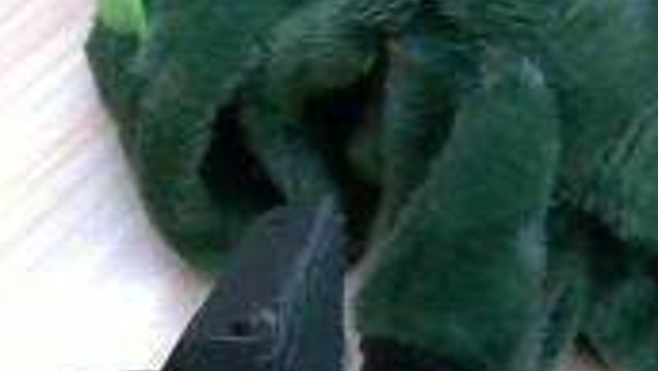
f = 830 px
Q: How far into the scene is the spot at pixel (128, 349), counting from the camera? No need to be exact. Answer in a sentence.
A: The spot at pixel (128, 349) lies at roughly 17 cm from the camera.
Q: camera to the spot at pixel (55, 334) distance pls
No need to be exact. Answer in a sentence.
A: The spot at pixel (55, 334) is at a depth of 17 cm.
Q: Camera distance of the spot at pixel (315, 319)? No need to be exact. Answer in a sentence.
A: The estimated depth of the spot at pixel (315, 319) from the camera is 9 cm.
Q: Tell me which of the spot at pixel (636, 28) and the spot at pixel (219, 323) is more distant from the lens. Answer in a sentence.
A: For the spot at pixel (636, 28) versus the spot at pixel (219, 323), the deeper object is the spot at pixel (636, 28).
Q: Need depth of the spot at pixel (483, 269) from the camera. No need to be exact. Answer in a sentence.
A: The spot at pixel (483, 269) lies at roughly 12 cm from the camera.
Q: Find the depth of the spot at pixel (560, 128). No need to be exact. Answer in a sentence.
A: Seen from the camera, the spot at pixel (560, 128) lies at a depth of 12 cm.
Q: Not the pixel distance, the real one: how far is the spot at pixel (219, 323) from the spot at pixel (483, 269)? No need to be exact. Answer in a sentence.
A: distance from the spot at pixel (219, 323) to the spot at pixel (483, 269) is roughly 6 cm
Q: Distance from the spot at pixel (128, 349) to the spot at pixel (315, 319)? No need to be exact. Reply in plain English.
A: Straight-line distance, the spot at pixel (315, 319) to the spot at pixel (128, 349): 9 cm.
